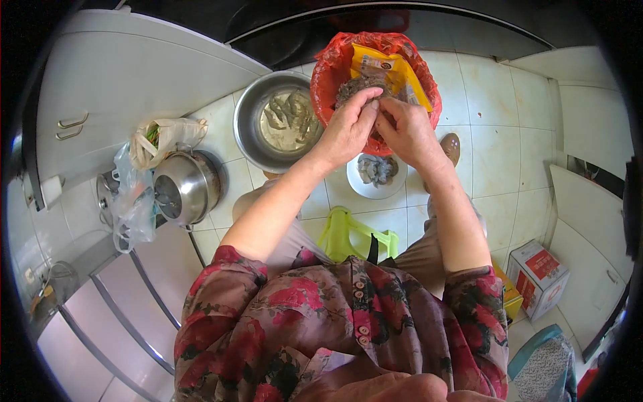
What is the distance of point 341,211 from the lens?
78.1 centimetres

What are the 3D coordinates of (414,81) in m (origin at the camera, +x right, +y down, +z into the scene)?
(0.184, -0.259, 0.332)

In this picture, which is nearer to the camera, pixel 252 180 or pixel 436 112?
pixel 436 112

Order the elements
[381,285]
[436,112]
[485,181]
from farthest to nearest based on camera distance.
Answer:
[485,181] → [436,112] → [381,285]

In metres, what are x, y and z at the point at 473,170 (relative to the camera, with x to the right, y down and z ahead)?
(0.590, -0.152, 0.652)

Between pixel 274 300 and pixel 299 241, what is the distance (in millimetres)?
197

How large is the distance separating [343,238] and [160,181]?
2.289ft

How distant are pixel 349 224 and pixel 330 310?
1.587 ft

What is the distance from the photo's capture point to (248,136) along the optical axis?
26.82 inches

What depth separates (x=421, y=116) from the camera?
22.0cm

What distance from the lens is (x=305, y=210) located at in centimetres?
88.3

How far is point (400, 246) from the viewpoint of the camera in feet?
2.620

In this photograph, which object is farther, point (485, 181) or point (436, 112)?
point (485, 181)

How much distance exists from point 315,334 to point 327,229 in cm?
52.9

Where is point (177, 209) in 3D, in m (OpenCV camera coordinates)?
(-0.565, 0.003, 0.649)

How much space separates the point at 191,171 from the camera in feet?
1.978

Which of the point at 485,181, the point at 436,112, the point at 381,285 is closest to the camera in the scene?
the point at 381,285

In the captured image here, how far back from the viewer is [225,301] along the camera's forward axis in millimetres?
219

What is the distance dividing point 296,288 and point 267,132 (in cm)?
61.6

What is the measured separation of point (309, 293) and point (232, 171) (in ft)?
2.298

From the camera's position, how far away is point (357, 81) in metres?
0.508

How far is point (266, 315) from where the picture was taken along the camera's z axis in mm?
224
